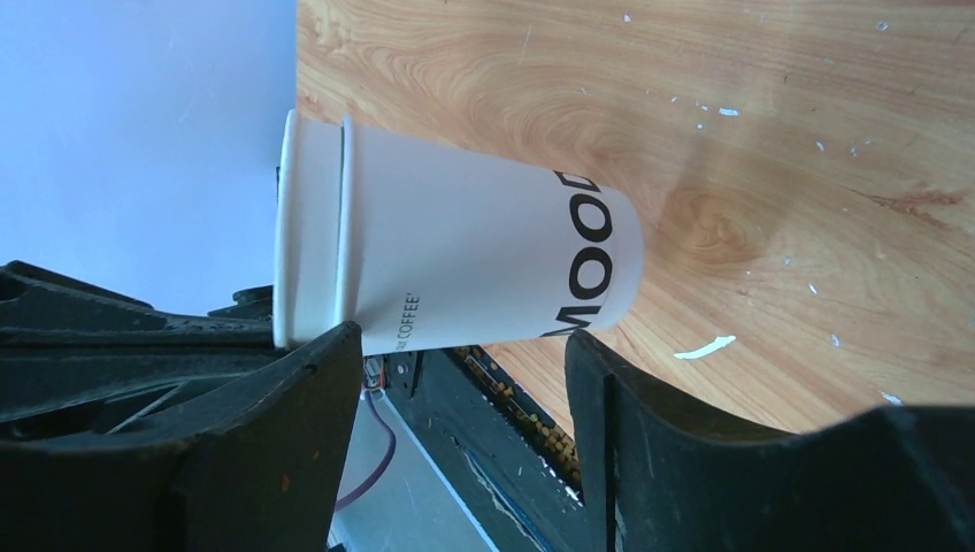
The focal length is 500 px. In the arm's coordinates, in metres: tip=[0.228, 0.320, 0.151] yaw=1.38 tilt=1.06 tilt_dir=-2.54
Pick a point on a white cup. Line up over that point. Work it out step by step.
White cup: pixel (452, 246)
Going straight down, the gripper lands at: (560, 307)
Offset right in the picture ≈ -0.008 m
Offset up in the picture ≈ 0.025 m
Picture right, in the arm's axes = (cos(yaw), sin(yaw)) = (cos(1.38), sin(1.38)) = (0.190, 0.982)
Picture up, in the arm's axes = (-sin(yaw), cos(yaw)) = (-0.982, 0.190)
Move = offset right × picture right + offset up × picture up = -0.008 × (0.190, 0.982) + 0.025 × (-0.982, 0.190) = (-0.026, -0.003) m
Goal = tip + move = (0.228, 0.320) + (-0.026, -0.003) = (0.202, 0.317) m
Distance to move = √((-0.026)² + (-0.003)²) = 0.026 m
Already lined up (within 0.02 m)? 0.026 ≥ 0.02, so no
